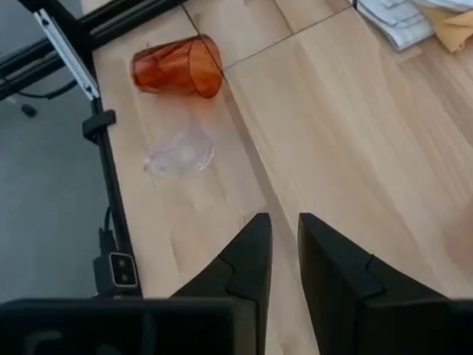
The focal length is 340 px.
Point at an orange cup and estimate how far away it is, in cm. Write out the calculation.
Location: (176, 66)
Edge pixels: (170, 43), (183, 94)
Apparent size = sqrt((183 - 170)^2 + (94 - 43)^2) = 53 px
Actual size: about 7.2 cm
Depth = focal length * actual size / apparent size = 340 * 7.2 / 53 = 46.2 cm
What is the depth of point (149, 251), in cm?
46.1
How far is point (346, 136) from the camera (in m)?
0.40
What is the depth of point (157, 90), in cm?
51.0
